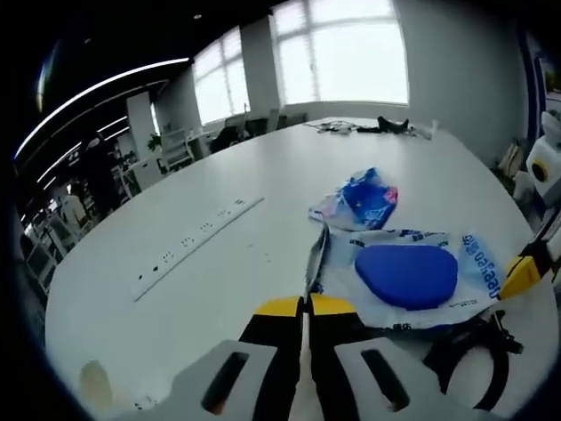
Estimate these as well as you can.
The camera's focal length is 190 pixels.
distance from camera to the point at (166, 162) ... 2462 millimeters
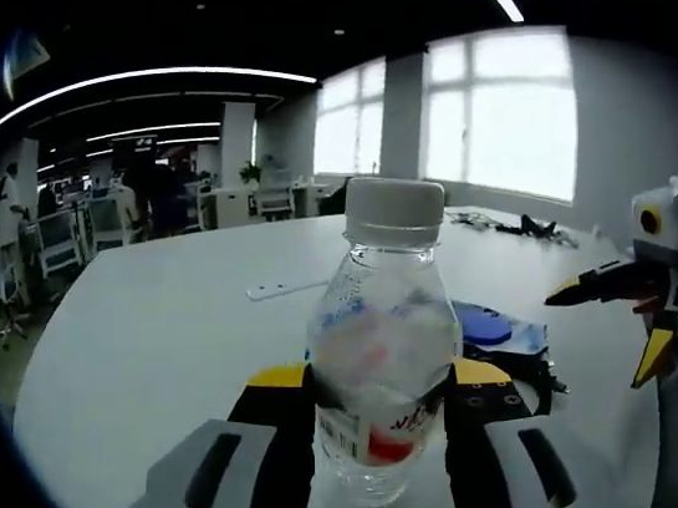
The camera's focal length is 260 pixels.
distance from camera to the point at (207, 380) ... 233 millimeters
